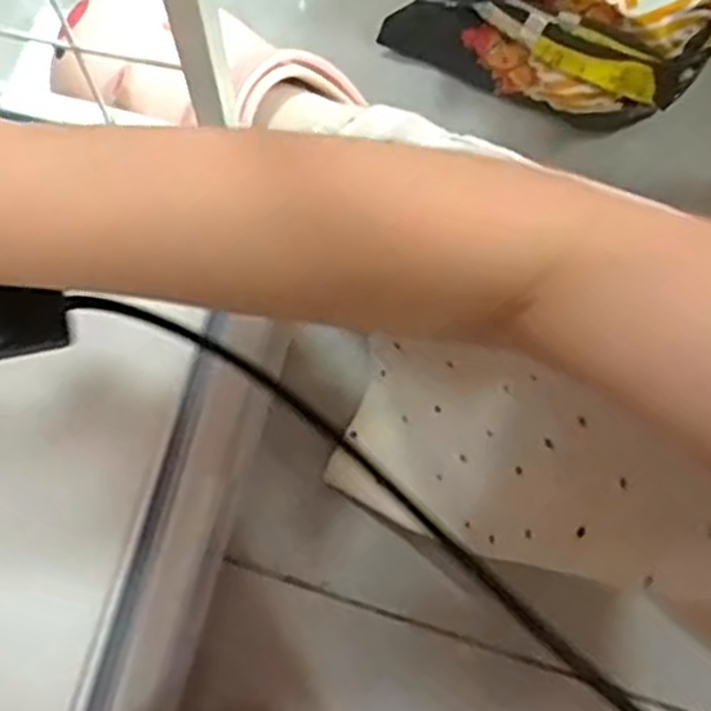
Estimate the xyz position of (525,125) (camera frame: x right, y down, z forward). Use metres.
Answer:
(0.100, -0.136, 0.533)

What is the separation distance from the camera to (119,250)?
23.7cm

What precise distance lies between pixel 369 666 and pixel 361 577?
0.139 ft

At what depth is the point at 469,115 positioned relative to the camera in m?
0.535

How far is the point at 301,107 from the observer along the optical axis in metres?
0.422

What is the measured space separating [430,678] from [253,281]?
11.45 inches

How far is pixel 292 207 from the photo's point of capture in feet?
0.759

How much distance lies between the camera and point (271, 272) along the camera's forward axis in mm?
240

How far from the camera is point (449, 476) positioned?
0.432 meters

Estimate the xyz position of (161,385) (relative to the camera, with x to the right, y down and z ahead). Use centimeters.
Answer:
(-7.6, 1.1, 34.6)

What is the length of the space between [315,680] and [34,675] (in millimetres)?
167

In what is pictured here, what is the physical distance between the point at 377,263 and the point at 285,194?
0.030 m

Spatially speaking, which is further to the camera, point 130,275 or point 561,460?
point 561,460

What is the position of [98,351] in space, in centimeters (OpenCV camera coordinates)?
(-10.1, -0.2, 34.4)

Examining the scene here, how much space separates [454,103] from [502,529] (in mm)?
265

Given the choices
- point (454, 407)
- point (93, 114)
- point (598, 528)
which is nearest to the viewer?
point (598, 528)

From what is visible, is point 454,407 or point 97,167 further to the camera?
point 454,407

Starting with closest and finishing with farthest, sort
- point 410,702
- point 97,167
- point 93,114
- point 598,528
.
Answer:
1. point 97,167
2. point 598,528
3. point 93,114
4. point 410,702

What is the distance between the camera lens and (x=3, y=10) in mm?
533

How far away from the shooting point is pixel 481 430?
0.403 meters

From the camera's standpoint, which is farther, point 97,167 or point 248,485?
point 248,485

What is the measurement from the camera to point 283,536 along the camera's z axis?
0.467 meters

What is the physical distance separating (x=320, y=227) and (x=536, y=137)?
0.338 meters
